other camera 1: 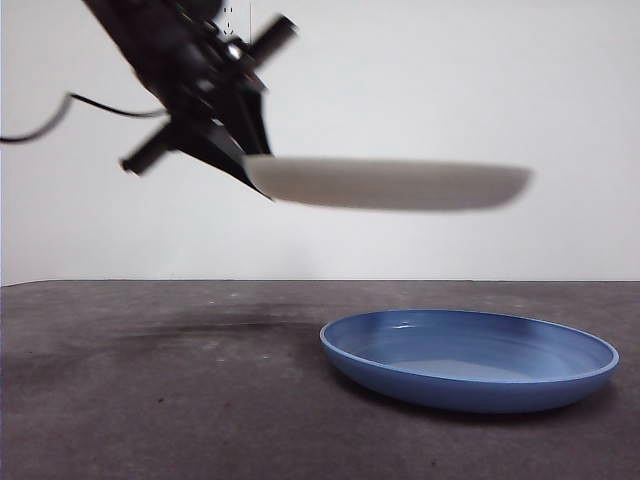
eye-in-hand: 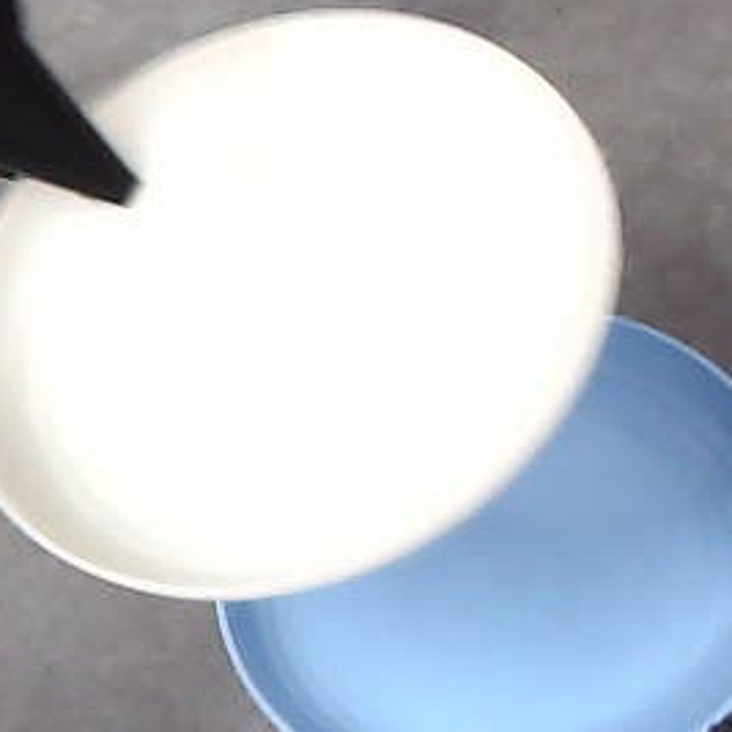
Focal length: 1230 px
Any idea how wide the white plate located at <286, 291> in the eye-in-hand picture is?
7.3 inches.
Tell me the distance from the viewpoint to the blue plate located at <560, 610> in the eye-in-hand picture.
16.8 inches.
